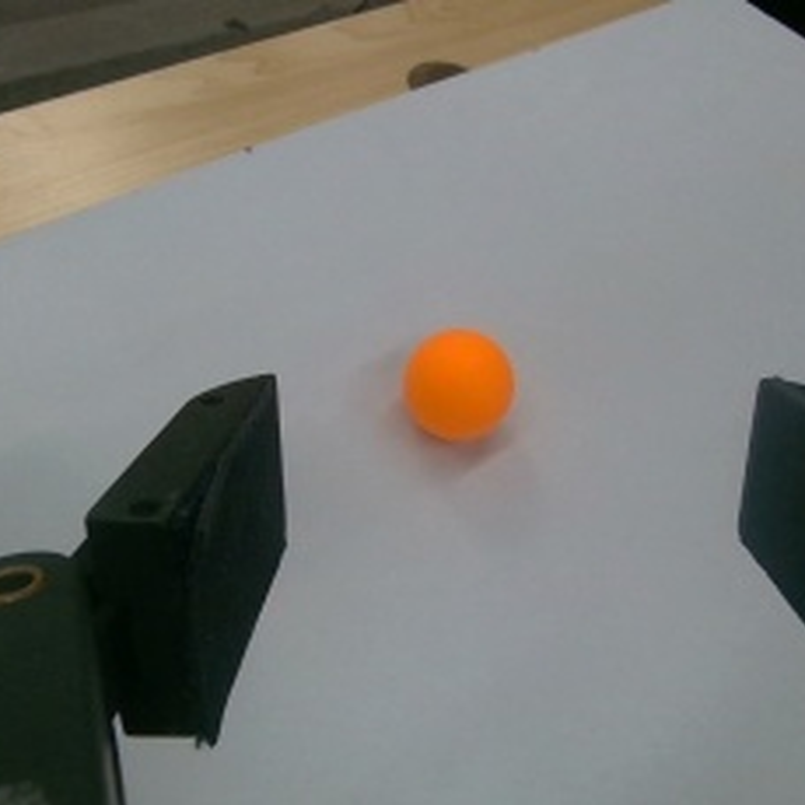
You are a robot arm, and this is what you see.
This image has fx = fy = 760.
- Any idea how wide the orange ball at pixel (460, 376) is?
A) 0.038 metres B) 0.023 metres
- A
- Depth to the orange ball at pixel (460, 376), please.
A) 0.062 metres B) 0.128 metres C) 0.265 metres
- C
